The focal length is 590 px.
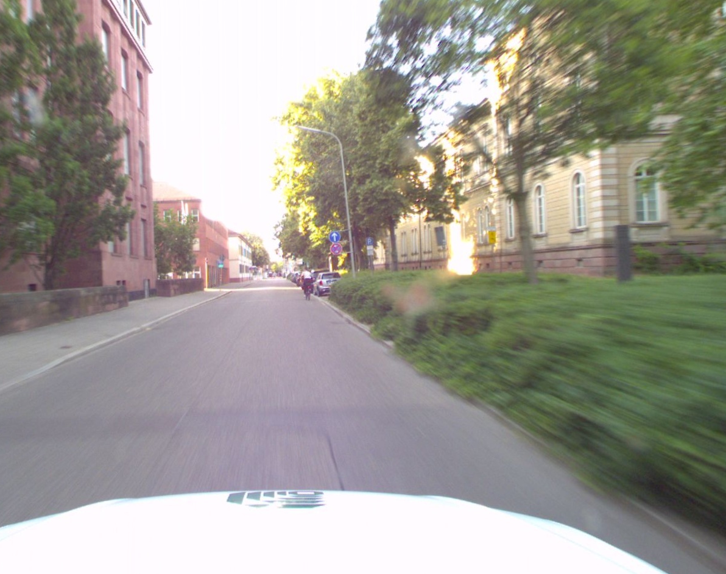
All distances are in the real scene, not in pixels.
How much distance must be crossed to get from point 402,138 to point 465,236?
46341mm

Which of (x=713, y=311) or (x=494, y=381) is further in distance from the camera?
(x=494, y=381)

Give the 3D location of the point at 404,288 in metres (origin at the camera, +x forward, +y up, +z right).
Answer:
(16.47, -0.01, 1.00)

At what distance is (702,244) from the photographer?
6.82 m

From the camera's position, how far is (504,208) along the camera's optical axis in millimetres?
49055

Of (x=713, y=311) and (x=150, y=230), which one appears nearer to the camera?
(x=713, y=311)

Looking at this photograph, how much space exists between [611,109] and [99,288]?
1795 cm

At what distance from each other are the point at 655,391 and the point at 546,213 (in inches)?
1601

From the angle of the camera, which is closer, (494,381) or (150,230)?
(494,381)

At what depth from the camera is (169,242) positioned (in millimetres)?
41576

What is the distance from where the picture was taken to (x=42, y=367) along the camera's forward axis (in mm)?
9965

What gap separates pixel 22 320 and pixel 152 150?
24.0 m

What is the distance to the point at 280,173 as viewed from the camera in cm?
5496

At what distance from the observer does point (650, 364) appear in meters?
4.80

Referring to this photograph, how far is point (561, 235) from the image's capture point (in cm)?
4046

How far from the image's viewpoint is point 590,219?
1455 inches

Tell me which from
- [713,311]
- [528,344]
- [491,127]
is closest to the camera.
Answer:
[713,311]

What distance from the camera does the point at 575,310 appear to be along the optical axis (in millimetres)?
6699

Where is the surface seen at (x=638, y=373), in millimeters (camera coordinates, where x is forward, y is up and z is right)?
(4639, -601, 1913)

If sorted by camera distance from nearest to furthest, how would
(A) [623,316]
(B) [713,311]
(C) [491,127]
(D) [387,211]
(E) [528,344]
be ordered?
(B) [713,311] → (A) [623,316] → (E) [528,344] → (C) [491,127] → (D) [387,211]

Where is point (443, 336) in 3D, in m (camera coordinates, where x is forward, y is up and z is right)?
(9.45, -0.73, 1.15)

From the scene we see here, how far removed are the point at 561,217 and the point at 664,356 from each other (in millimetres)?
37413

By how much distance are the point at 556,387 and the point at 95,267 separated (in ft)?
78.3
